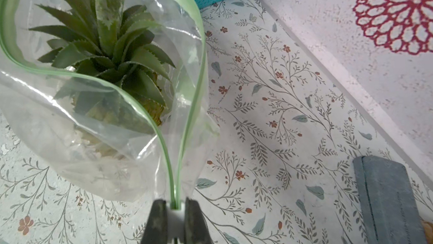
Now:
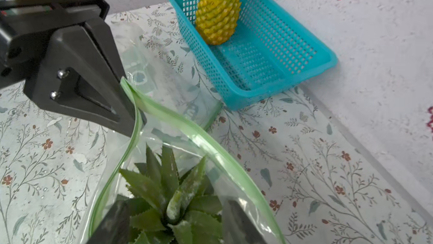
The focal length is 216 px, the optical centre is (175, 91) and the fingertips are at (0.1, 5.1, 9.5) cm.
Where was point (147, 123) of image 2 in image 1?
out of view
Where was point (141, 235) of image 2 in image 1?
[70, 45]
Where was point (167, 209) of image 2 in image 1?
[95, 14]
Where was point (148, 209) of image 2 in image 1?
[77, 21]
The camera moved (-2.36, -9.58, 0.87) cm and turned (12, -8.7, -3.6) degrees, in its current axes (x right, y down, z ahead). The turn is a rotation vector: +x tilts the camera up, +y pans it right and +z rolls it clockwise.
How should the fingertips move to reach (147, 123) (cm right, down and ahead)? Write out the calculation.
In image 1: out of view, so can't triangulate
Estimated depth ≈ 16.7 cm
Right of the camera ≈ -2.2 cm
Down from the camera ≈ 2.3 cm
Offset = (right, down, depth) − fingertips = (-2.2, 2.3, 16.7) − (0.1, 5.1, 9.5) = (-2.3, -2.8, 7.2) cm
Between the fingers? no
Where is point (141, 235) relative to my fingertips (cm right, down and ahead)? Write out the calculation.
In image 1: (70, 45)
Lens distortion: small, but non-square pixels can throw off triangulation
Estimated depth ≈ 15.2 cm
Right of the camera ≈ -2.4 cm
Down from the camera ≈ 9.5 cm
Offset = (right, down, depth) − fingertips = (-2.4, 9.5, 15.2) − (0.1, 5.1, 9.5) = (-2.5, 4.4, 5.7) cm
Between the fingers? no
